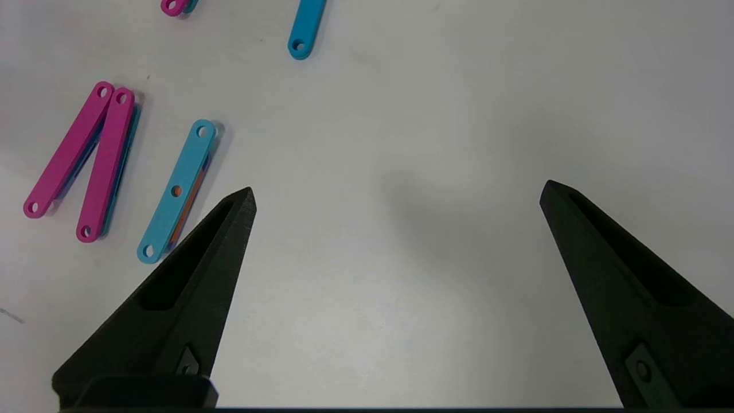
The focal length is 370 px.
Is the camera closer to the spot at (x=380, y=289) than to the spot at (x=81, y=288)? (Y/N)
Y
Distance of the spot at (x=154, y=323) from the lens? Measure in m. Number only.
0.075
Depth of the spot at (x=507, y=32) from the viewer? Measure in m. Number only.
0.269
what depth is the spot at (x=104, y=73) at
Measure in m. Number only.
0.324
